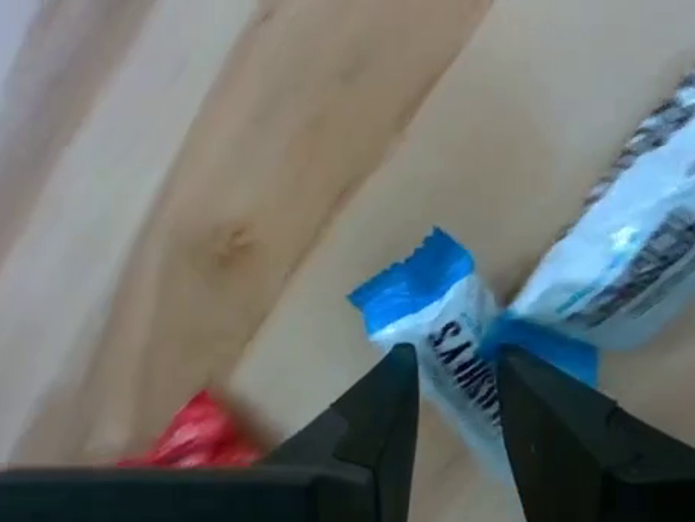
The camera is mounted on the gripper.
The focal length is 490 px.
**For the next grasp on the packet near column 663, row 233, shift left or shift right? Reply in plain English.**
My answer: right.

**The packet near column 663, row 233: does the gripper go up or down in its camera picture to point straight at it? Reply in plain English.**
Shift up.

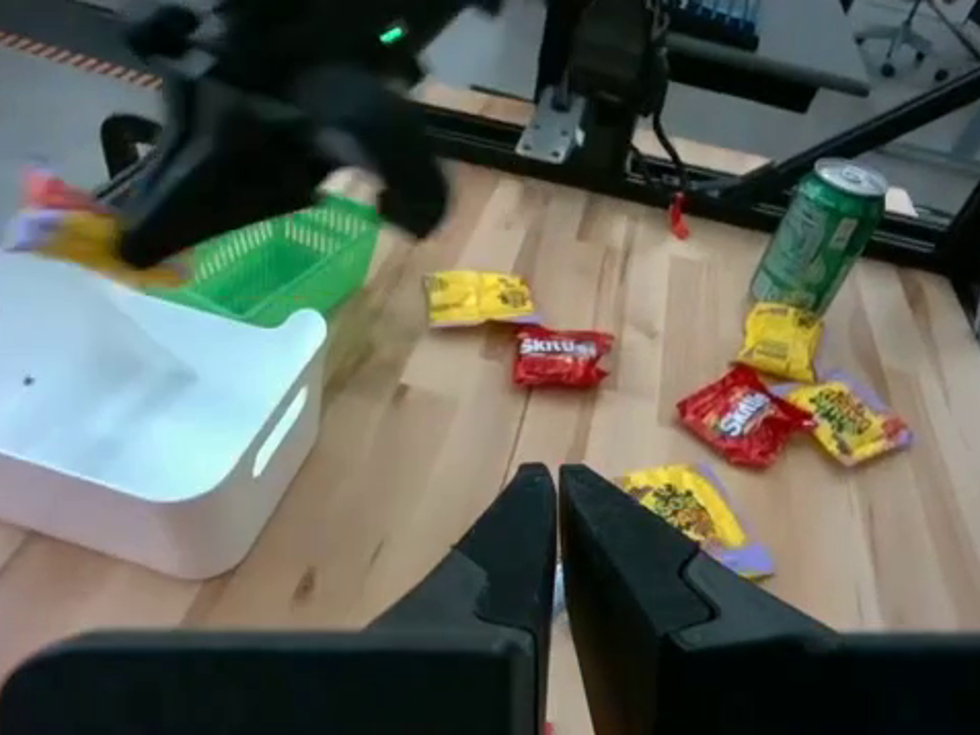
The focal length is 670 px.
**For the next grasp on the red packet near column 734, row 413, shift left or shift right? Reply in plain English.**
My answer: right.

